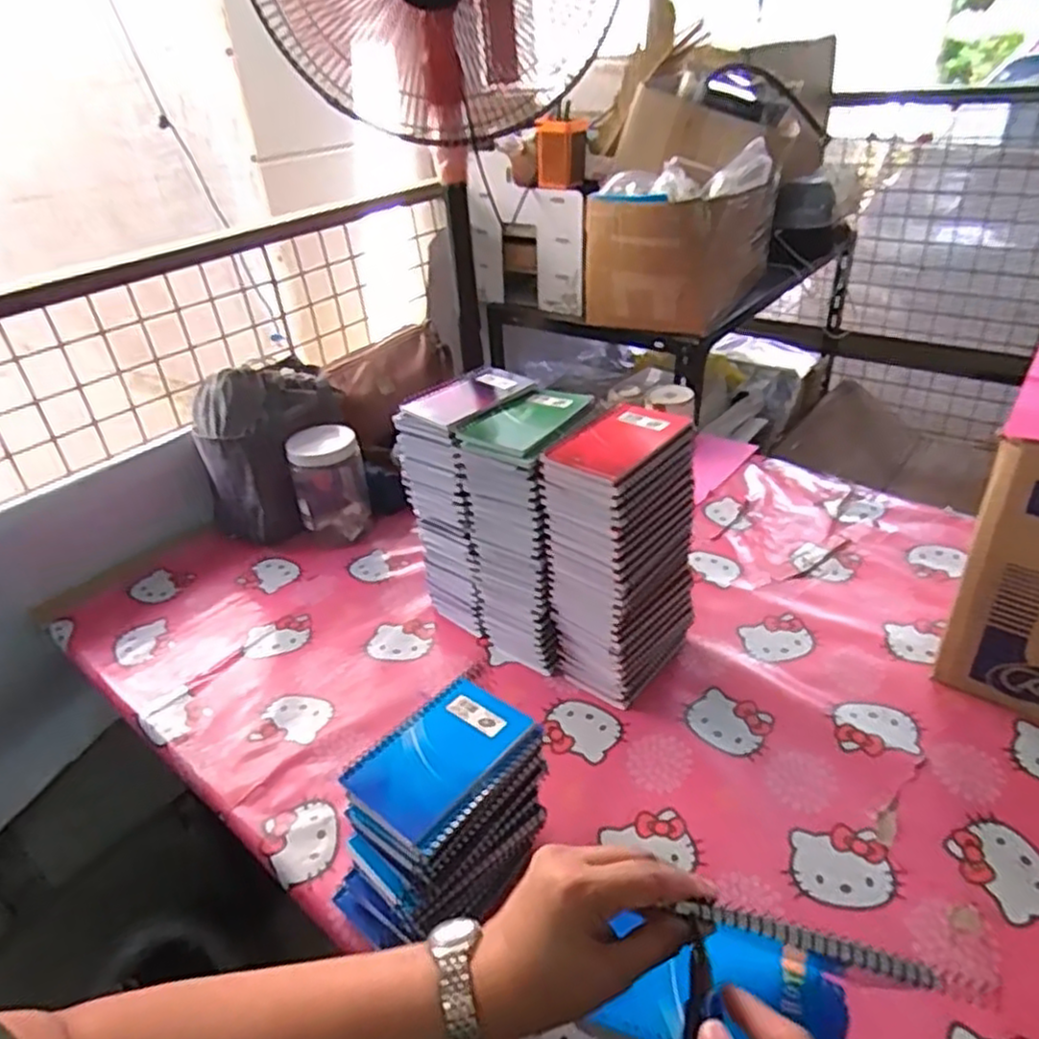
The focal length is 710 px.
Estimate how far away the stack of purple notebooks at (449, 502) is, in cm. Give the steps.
Endpoints: (493, 368), (440, 615)
Actual size ≈ 30.3 cm
Size in the image = √((493 - 440)² + (615 - 368)²) = 253 px
Distance = focal length × actual size / size in the image = 710 × 30.3 / 253 = 85.0 cm
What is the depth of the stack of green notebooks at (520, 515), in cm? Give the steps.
Endpoints: (544, 389), (506, 660)
Actual size ≈ 30.5 cm
Size in the image = √((544 - 506)² + (660 - 389)²) = 274 px
Distance = focal length × actual size / size in the image = 710 × 30.5 / 274 = 79.0 cm
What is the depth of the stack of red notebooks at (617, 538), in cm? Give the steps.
Endpoints: (619, 405), (619, 708)
Actual size ≈ 31.1 cm
Size in the image = 708 - 405 = 303 px
Distance = focal length × actual size / size in the image = 710 × 31.1 / 303 = 72.9 cm
